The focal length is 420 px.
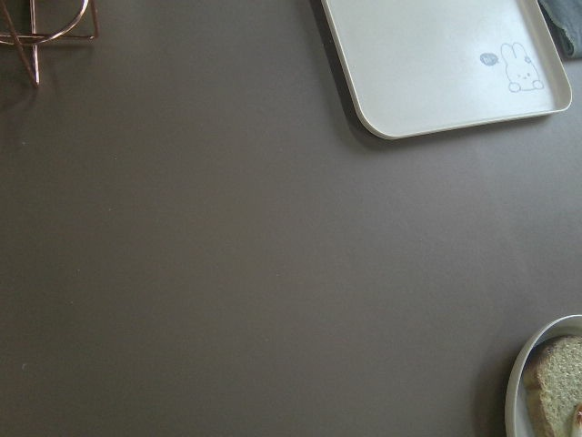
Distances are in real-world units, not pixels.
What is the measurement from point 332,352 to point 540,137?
35.7 cm

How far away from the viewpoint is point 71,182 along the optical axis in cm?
30.5

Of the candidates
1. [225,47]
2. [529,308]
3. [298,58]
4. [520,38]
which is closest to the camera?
[225,47]

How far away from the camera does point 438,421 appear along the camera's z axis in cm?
36.4

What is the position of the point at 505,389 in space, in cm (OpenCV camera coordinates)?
(20.0, 15.7, 39.5)

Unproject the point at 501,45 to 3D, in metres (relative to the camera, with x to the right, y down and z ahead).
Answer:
(0.248, -0.207, 0.498)

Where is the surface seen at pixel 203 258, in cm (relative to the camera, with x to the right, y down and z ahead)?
(-6.8, 2.9, 32.6)

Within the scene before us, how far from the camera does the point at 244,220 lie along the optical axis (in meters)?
0.344

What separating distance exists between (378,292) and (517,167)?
0.231 meters

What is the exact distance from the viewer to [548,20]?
53.6 centimetres

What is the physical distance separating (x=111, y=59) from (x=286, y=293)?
0.233 meters

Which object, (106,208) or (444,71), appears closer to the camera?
(106,208)

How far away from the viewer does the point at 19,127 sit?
0.302 m

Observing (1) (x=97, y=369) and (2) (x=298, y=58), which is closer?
(1) (x=97, y=369)

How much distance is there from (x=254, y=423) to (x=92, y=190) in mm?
208

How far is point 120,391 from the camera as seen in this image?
0.286 meters

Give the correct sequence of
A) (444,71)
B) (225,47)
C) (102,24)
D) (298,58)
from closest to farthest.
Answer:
1. (102,24)
2. (225,47)
3. (298,58)
4. (444,71)

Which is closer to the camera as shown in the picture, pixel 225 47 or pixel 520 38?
pixel 225 47

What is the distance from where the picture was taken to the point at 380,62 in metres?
0.429

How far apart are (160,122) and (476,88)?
13.45 inches

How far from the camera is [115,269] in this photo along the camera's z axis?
0.993 feet

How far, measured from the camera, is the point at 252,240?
342mm

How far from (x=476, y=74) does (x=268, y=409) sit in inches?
16.13
